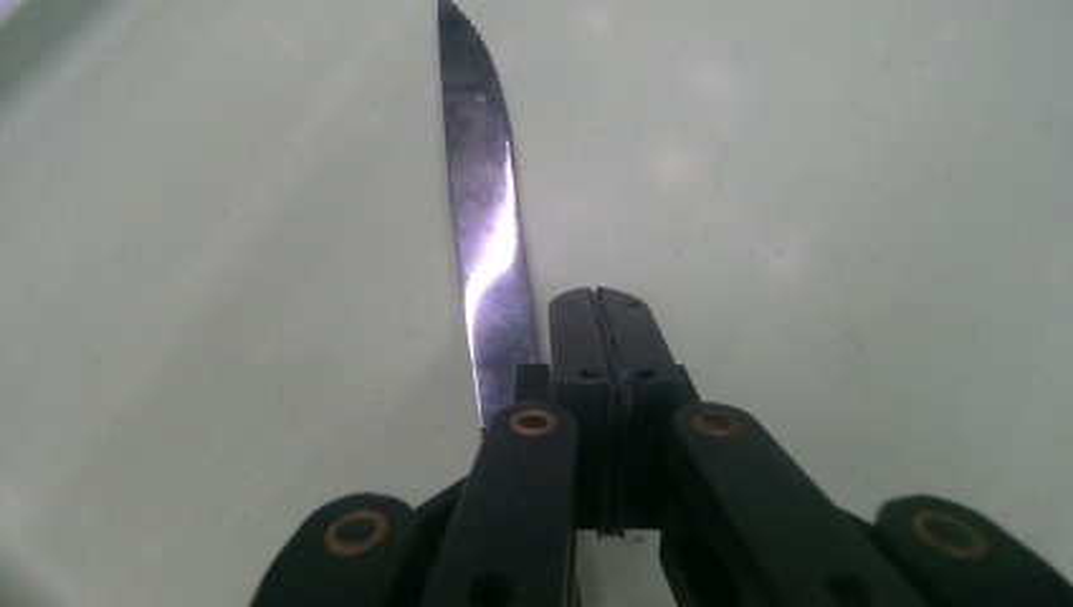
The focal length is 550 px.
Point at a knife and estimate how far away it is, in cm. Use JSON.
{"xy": [502, 335], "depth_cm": 11.3}
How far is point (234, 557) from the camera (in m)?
0.10
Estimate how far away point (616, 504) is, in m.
0.08
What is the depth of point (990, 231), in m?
0.12
